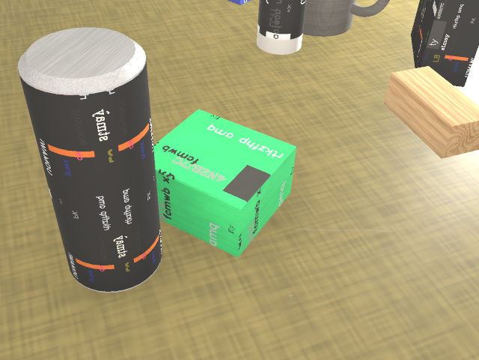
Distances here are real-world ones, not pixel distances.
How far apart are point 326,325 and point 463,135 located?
190 mm

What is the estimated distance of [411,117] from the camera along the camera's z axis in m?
0.424

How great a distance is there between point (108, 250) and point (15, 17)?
0.379 metres

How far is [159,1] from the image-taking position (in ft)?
1.948

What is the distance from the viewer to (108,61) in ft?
0.734

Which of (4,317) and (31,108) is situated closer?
(31,108)

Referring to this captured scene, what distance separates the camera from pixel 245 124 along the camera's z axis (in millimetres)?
425

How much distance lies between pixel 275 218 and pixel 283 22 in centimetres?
22.1

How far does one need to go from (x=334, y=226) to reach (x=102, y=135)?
17.3 centimetres

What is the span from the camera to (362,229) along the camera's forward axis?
0.344 m

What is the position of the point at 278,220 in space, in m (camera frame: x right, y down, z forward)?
(0.025, 0.026, 0.346)

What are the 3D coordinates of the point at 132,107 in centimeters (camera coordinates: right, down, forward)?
(-4.6, -3.1, 23.0)

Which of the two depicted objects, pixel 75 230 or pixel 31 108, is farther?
pixel 75 230

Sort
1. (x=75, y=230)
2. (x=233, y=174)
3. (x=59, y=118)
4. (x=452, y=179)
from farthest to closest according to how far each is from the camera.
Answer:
(x=452, y=179) > (x=233, y=174) > (x=75, y=230) > (x=59, y=118)

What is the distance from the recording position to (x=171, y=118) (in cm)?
42.8

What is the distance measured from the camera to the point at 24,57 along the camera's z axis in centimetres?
22.5

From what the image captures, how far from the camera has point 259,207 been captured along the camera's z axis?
1.052ft

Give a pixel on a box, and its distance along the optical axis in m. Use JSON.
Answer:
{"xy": [221, 179], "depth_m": 0.312}
